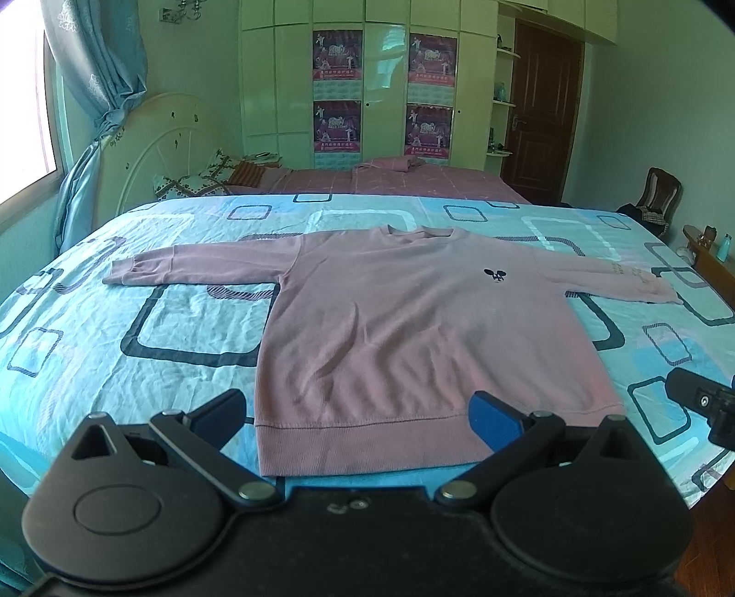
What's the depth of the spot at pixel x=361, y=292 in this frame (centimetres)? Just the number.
54.2
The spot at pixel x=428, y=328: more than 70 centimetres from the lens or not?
no
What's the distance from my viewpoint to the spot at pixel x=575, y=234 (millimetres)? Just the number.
782
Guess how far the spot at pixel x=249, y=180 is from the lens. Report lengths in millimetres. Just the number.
1879
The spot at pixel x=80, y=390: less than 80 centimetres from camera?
yes
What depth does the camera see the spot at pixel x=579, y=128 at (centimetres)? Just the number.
270.8
